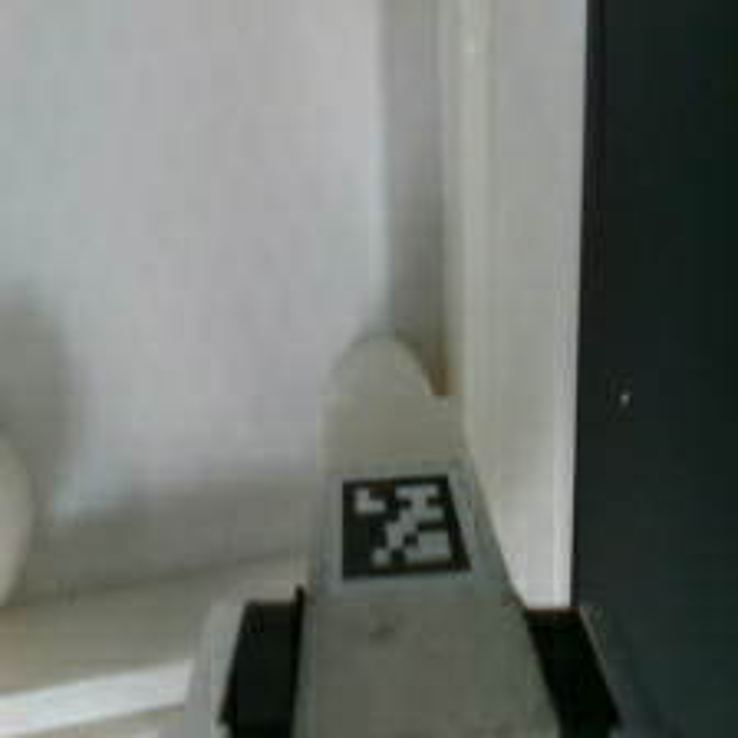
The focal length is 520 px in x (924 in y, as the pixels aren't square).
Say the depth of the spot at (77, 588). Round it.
About 6 inches

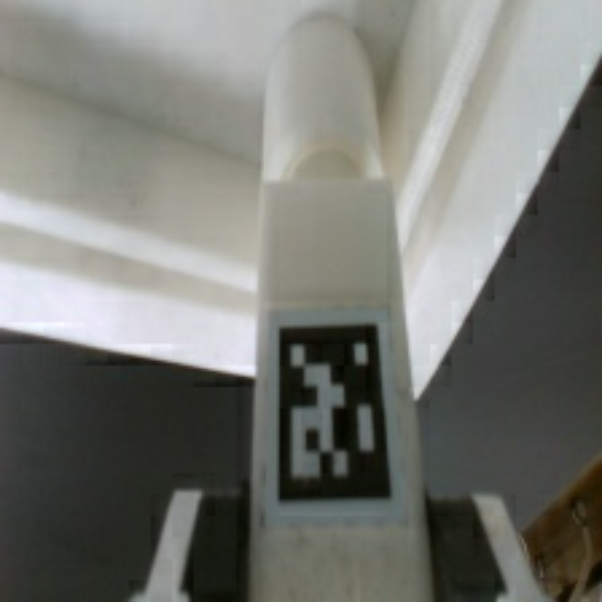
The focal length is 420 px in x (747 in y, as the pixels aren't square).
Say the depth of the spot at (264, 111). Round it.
About 5 inches

